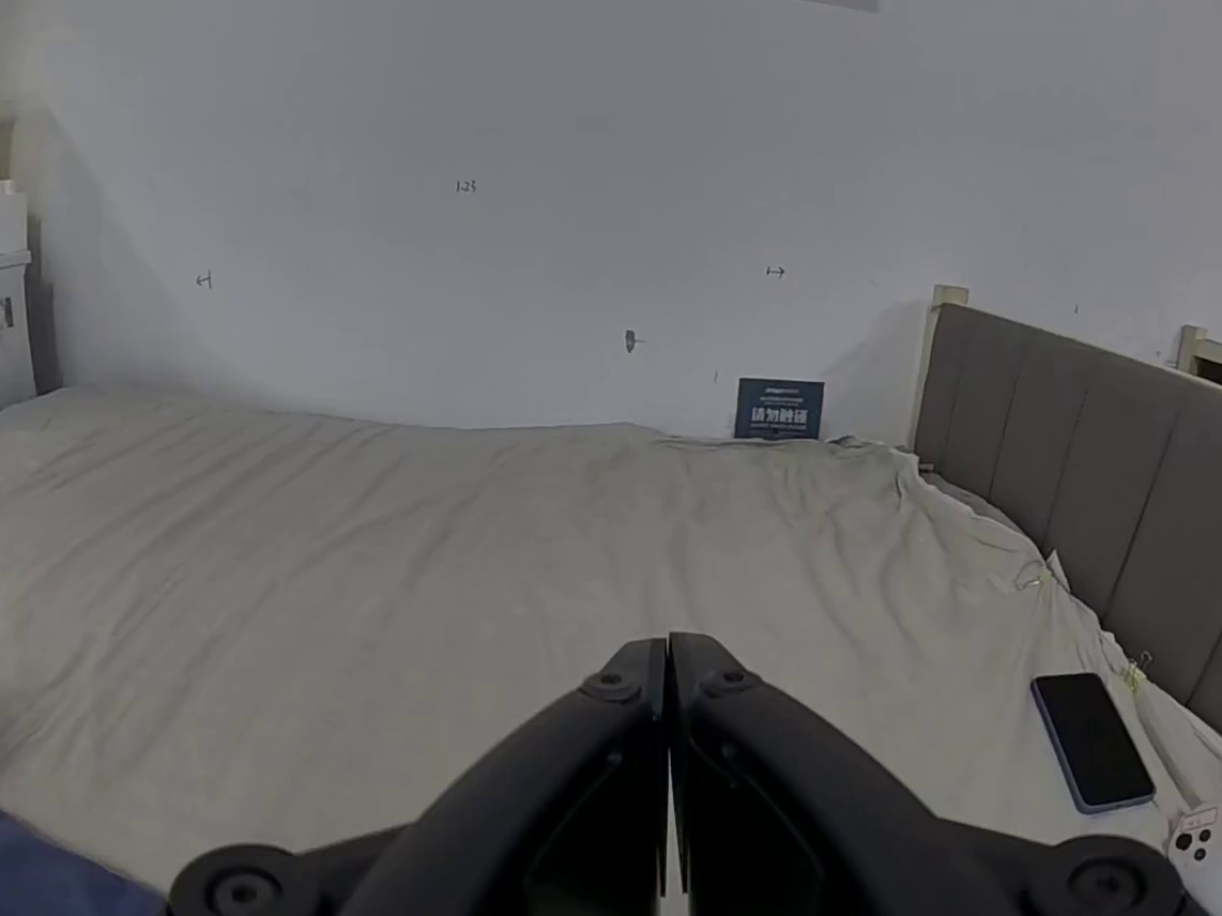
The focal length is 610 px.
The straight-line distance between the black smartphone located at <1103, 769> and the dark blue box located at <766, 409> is 92.6 cm.
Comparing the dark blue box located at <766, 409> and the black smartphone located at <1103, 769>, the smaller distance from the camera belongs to the black smartphone.
